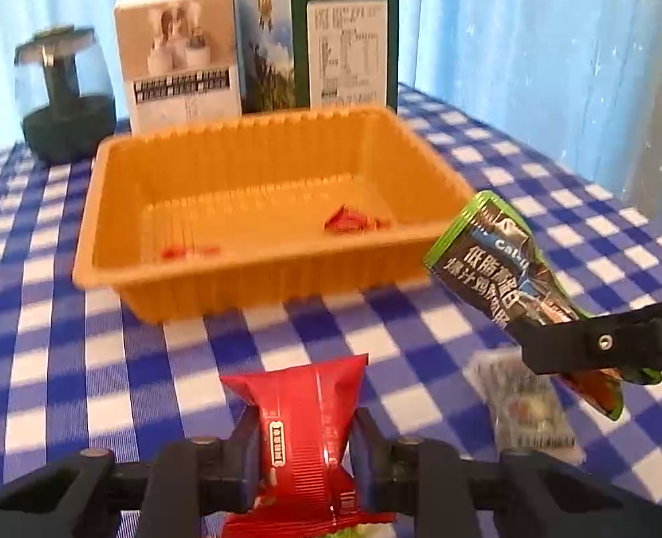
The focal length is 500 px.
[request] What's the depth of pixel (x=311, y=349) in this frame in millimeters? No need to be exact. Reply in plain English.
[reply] Its depth is about 312 mm.
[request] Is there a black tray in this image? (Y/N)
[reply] N.
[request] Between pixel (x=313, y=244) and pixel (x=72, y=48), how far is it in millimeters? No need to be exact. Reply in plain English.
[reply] Roughly 435 mm in a straight line.
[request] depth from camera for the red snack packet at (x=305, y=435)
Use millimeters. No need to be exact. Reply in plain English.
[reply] Somewhere near 134 mm.
